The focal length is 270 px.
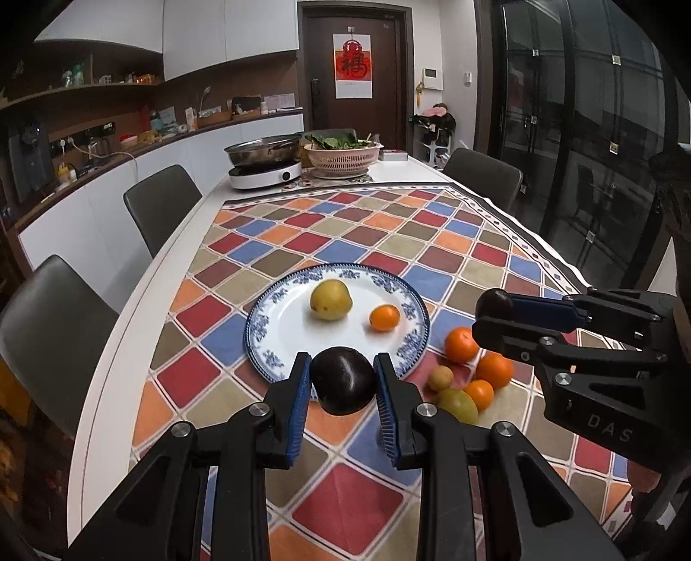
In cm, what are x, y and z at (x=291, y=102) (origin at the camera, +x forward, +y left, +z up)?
(168.4, 40.5, 151.9)

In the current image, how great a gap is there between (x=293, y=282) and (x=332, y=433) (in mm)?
219

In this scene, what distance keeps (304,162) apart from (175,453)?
942mm

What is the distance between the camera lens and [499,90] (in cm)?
123.8

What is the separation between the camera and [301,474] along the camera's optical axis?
0.616 ft

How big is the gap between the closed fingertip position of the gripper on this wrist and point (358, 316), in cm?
19.9

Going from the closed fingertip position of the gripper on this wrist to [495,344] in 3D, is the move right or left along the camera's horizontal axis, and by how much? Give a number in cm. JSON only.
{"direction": "right", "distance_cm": 8.1}

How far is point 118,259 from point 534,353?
1.284 metres

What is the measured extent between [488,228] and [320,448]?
21.72 inches

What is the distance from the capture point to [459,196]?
0.689 metres

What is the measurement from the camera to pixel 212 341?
30.7 cm

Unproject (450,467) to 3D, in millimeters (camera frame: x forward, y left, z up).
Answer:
(53, -27, -44)

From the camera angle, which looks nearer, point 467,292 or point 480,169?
point 467,292

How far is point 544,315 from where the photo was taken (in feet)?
0.399

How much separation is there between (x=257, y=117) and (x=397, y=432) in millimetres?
2095

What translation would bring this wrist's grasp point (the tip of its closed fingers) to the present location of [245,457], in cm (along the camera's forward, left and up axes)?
(-7.4, 2.5, -0.8)

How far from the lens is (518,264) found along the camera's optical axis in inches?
16.36

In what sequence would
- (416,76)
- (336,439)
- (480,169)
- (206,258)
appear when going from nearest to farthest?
(336,439) < (206,258) < (480,169) < (416,76)

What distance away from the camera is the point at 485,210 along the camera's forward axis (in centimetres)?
61.0

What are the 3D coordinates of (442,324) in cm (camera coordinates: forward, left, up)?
(31.6, -12.5, -3.9)

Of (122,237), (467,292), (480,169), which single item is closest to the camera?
(467,292)

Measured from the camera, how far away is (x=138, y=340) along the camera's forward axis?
0.304 meters

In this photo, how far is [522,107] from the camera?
1.137 m

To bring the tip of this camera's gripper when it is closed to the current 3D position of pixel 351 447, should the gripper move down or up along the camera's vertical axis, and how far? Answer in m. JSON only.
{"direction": "down", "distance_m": 0.102}

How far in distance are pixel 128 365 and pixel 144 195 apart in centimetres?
68.5

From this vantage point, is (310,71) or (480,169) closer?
(480,169)

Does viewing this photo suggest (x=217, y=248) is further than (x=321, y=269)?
Yes
